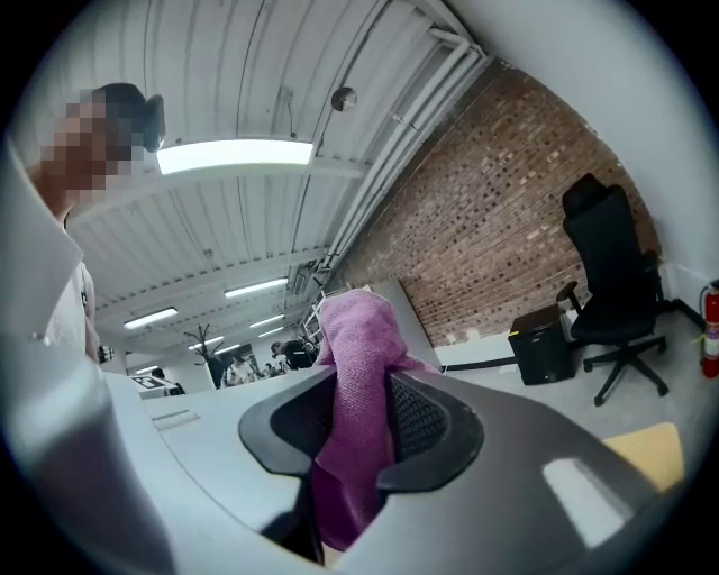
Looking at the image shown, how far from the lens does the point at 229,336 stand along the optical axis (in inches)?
157.67

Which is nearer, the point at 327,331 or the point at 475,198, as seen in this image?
the point at 327,331

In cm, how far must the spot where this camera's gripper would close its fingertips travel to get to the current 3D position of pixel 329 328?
2.7

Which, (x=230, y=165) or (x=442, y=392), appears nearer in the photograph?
(x=442, y=392)

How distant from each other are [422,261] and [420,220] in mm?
492

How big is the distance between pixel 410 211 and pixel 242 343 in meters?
5.563

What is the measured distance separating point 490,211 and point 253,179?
7.823ft

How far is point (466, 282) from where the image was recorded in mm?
1627

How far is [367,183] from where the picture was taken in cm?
184.8

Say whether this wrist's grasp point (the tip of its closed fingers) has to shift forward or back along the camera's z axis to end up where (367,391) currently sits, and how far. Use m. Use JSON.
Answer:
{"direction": "back", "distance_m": 0.020}

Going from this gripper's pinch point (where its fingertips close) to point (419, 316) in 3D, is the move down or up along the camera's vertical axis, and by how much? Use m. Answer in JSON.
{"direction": "down", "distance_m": 0.415}

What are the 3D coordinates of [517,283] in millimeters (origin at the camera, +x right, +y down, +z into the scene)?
(1409, 8, 1211)

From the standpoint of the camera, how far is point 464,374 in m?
1.689

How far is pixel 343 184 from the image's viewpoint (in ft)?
7.184

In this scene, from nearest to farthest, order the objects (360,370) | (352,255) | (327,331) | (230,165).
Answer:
(360,370) < (327,331) < (230,165) < (352,255)

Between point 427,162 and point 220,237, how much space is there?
2791mm

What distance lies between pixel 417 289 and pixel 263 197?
2.271 meters

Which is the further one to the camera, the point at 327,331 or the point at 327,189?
the point at 327,189

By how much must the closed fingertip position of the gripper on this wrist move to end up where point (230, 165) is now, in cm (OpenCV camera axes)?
(-111.7, -106.4, 96.4)

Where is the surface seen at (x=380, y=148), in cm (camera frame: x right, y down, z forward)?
(24.3, -171.2, 182.9)

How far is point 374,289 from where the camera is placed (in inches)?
81.62

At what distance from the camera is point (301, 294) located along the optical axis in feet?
14.946

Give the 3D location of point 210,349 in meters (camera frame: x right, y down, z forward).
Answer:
(-4.389, 1.963, 3.786)

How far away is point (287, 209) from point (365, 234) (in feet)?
4.221

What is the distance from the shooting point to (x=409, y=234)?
81.59 inches

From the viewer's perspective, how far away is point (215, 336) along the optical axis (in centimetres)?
383.3

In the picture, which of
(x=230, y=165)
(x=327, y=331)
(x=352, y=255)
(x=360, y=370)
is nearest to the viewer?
(x=360, y=370)
